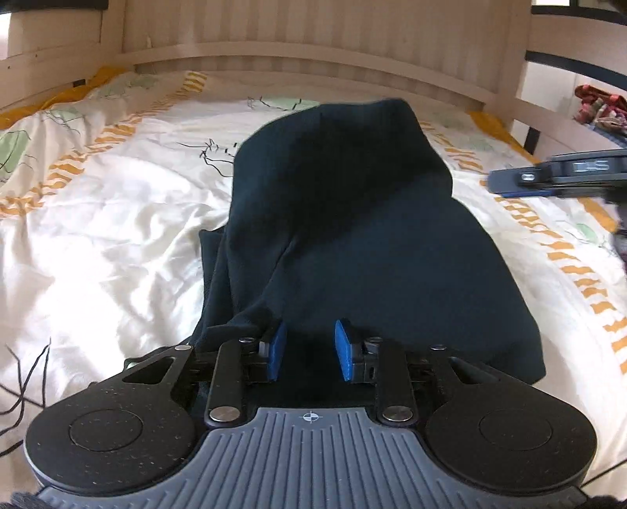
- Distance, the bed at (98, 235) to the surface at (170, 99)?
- Roughly 30.5in.
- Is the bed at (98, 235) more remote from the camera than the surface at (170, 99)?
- No.
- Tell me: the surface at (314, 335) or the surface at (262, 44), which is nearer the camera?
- The surface at (314, 335).
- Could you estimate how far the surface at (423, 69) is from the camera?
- Roughly 40.4in.
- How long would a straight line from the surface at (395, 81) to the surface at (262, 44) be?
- Roughly 23.9in.
